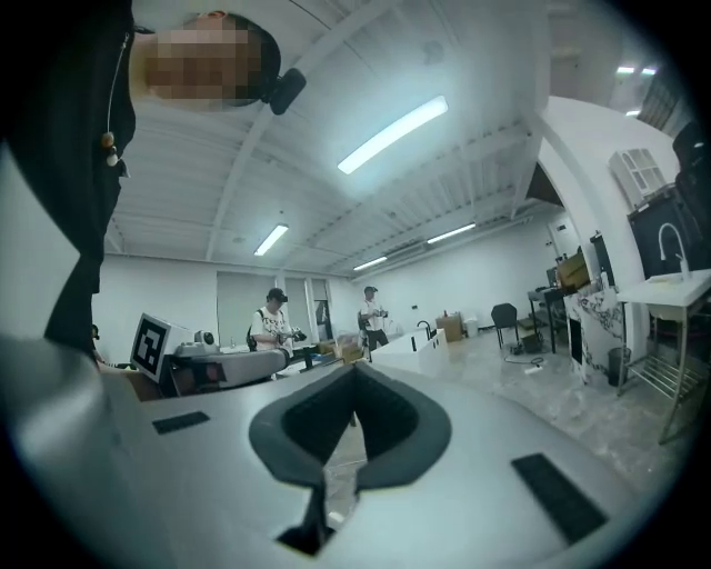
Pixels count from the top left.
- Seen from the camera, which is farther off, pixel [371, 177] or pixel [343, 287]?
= pixel [343, 287]
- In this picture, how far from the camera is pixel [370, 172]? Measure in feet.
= 6.6
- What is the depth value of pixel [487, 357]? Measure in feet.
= 7.1
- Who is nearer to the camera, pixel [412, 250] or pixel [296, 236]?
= pixel [296, 236]
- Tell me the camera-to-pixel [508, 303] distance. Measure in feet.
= 7.0
